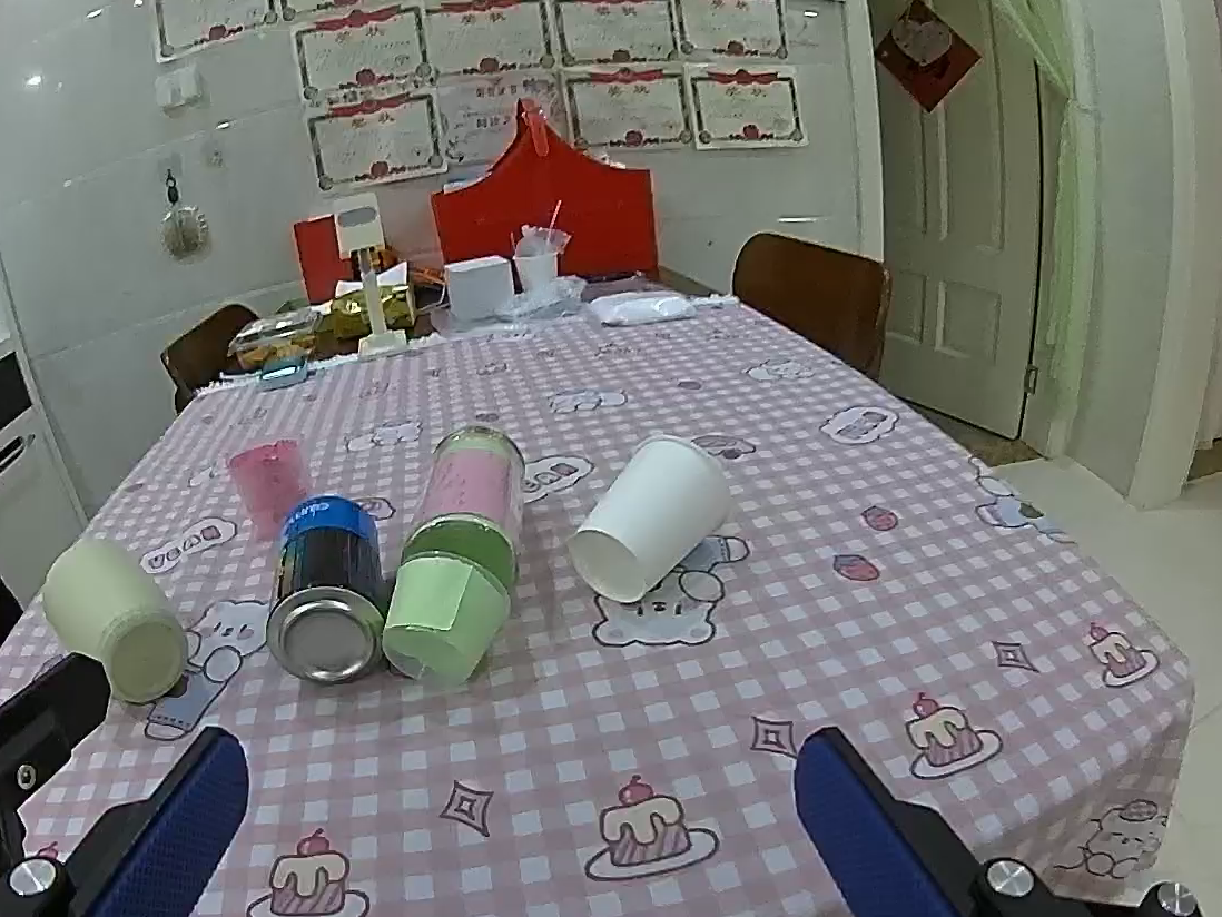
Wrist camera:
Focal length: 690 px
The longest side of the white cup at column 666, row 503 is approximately 107 mm.
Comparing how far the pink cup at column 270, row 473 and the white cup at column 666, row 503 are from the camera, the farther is the pink cup.
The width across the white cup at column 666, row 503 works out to 60 mm.
